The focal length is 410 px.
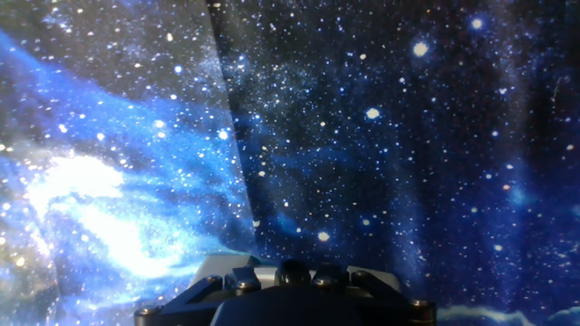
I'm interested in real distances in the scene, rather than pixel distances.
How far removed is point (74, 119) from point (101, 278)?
0.511 ft

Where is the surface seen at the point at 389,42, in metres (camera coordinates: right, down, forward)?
(0.065, -0.078, 0.276)

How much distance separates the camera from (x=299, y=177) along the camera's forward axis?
32.2 centimetres

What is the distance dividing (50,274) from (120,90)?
0.685 feet

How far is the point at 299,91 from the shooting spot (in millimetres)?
296

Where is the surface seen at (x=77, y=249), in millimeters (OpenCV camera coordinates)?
(-198, 84, 378)

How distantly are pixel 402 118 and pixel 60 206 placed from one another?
301 millimetres

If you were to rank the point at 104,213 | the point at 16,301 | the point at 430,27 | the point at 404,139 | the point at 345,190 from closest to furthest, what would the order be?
the point at 430,27 < the point at 404,139 < the point at 345,190 < the point at 104,213 < the point at 16,301

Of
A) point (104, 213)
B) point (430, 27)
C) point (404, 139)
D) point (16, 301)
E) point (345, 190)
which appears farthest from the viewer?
point (16, 301)

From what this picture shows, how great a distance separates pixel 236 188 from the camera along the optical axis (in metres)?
0.333

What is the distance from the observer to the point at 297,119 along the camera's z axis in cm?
30.4

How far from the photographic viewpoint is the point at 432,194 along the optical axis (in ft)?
1.025

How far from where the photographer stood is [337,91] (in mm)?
293

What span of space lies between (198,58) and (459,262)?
0.849 feet

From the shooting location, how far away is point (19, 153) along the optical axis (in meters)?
0.347

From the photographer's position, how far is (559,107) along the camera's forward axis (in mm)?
277

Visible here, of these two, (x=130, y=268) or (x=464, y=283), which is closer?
(x=464, y=283)

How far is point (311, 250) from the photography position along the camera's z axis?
34.6cm

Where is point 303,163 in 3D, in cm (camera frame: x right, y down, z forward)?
(0.8, 0.4, 31.7)

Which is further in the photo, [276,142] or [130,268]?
[130,268]

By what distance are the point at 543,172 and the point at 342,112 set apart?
15.0cm

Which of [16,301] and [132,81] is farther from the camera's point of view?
[16,301]

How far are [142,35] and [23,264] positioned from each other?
26.2cm
